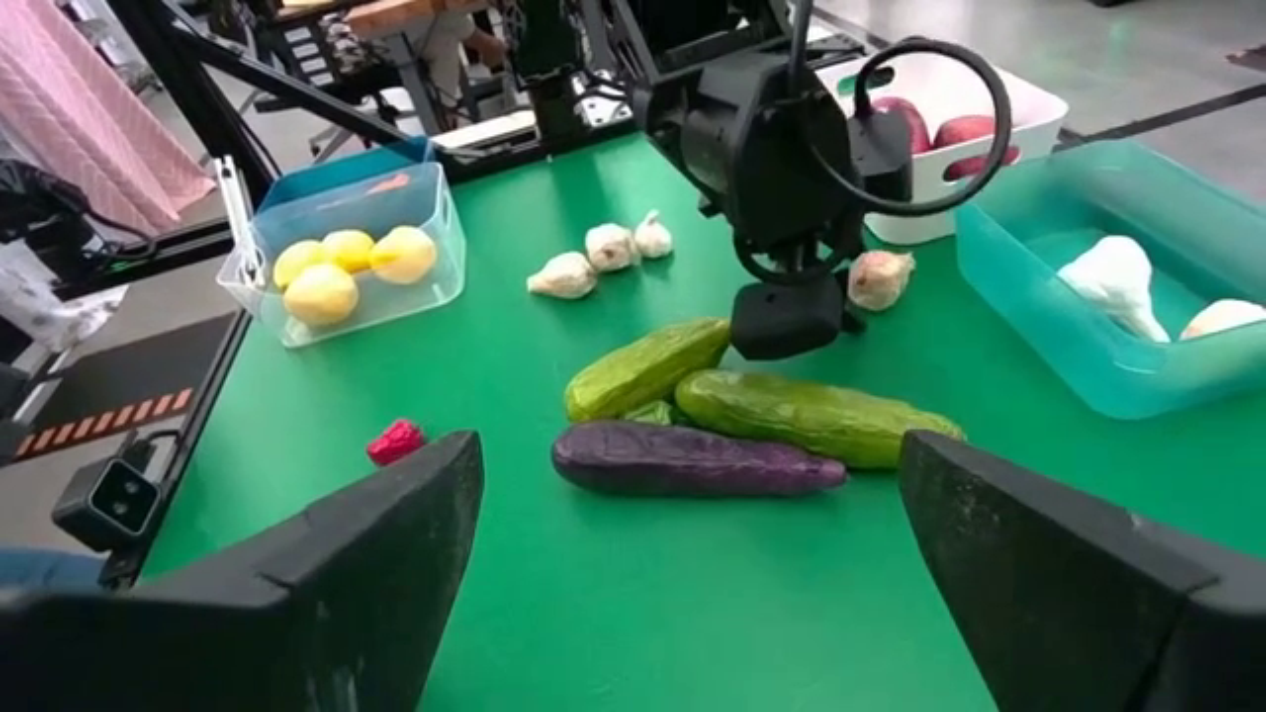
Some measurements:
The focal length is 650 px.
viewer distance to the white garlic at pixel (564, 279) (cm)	56.5
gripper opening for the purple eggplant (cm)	3.8
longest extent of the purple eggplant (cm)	16.5
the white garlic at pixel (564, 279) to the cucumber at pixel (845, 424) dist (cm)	28.8
